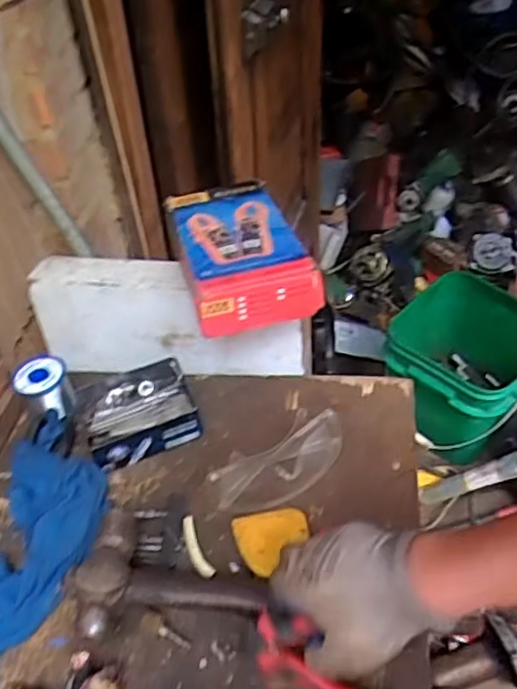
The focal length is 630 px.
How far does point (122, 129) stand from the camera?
32.36 inches

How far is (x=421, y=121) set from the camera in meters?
1.44

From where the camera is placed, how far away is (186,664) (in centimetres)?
55.5

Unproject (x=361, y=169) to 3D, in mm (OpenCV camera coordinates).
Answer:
(234, -400, 1450)

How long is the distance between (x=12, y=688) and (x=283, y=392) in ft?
1.30

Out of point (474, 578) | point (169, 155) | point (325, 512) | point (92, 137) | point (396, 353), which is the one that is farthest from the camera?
point (396, 353)

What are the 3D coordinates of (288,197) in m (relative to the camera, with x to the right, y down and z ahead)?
(0.054, -0.271, 1.167)

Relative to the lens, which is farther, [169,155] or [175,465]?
[169,155]

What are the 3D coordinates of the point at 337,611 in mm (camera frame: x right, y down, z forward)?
(54, 184, 441)

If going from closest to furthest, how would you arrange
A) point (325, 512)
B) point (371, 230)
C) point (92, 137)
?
point (325, 512) → point (92, 137) → point (371, 230)

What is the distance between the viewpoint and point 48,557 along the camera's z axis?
601mm

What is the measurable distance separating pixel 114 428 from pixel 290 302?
0.771ft

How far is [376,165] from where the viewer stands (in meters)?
1.44

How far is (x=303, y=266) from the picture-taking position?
2.146ft

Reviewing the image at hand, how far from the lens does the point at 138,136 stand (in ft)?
2.78

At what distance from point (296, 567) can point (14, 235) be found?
56.0 cm

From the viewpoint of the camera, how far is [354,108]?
1304mm

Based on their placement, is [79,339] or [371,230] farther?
[371,230]

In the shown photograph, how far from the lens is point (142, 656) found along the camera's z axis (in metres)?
0.56

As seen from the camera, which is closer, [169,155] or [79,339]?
[79,339]

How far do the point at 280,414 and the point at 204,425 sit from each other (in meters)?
0.09

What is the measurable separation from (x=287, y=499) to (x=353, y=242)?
98.2 centimetres

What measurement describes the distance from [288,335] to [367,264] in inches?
31.78
